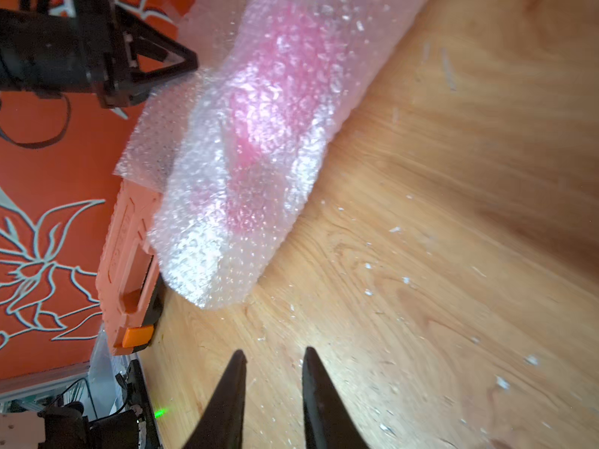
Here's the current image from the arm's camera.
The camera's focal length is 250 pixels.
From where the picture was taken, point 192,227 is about 9.0 inches away.
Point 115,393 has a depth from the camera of 18.8 inches.
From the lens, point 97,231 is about 19.4 inches away.
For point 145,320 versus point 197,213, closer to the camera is point 197,213.
